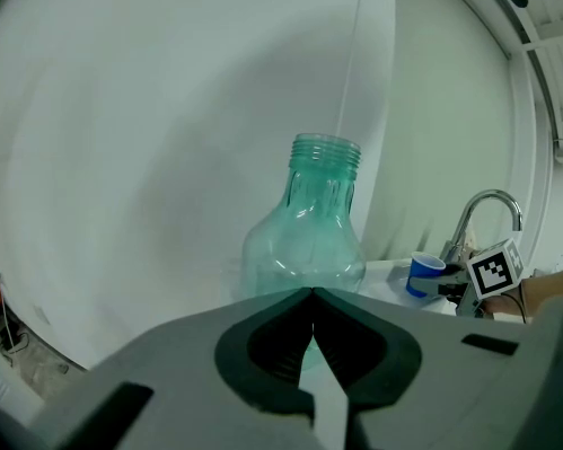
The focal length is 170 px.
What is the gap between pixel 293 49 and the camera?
190 millimetres

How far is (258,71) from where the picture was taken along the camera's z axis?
0.662 ft

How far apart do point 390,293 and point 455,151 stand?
64.1 cm

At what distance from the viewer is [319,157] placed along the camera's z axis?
0.12m

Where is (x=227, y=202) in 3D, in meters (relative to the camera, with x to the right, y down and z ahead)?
(-0.085, -0.034, 0.263)

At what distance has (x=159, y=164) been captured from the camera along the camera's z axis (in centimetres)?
23.5

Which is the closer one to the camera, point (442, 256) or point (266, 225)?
point (266, 225)

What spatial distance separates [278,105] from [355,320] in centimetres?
27.6

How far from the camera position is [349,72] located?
207 mm

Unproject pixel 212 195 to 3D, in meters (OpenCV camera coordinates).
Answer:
(-0.107, -0.044, 0.258)

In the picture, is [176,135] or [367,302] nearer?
[367,302]

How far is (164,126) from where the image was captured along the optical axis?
8.57 inches

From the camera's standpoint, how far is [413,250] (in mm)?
517

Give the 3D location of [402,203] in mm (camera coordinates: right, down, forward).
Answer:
(381, -61, 452)

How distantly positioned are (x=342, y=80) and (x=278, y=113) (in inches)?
5.05

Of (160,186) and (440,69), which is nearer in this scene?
(160,186)

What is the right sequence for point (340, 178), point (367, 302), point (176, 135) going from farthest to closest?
point (176, 135) → point (340, 178) → point (367, 302)

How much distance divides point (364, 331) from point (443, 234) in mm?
788

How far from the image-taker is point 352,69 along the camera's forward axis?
0.20 metres

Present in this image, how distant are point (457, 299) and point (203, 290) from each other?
1.478ft

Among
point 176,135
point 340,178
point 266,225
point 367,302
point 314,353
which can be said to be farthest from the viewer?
point 176,135

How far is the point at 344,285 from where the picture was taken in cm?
14.9

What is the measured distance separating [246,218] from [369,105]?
0.952 ft
